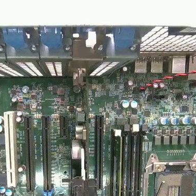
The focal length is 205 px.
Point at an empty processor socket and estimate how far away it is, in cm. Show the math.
Position in the image: (173, 189)
Edge pixels: (159, 191), (191, 194)
Size in pixels = sqrt((191 - 159)^2 + (194 - 191)^2) = 32 px
Actual size: about 4.2 cm
Distance = focal length * actual size / size in pixels = 205 * 4.2 / 32 = 26.9 cm
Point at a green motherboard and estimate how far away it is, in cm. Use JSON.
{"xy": [156, 102], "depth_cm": 24.1}
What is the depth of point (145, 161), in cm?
24.9
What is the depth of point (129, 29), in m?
0.108
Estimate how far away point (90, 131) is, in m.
0.241
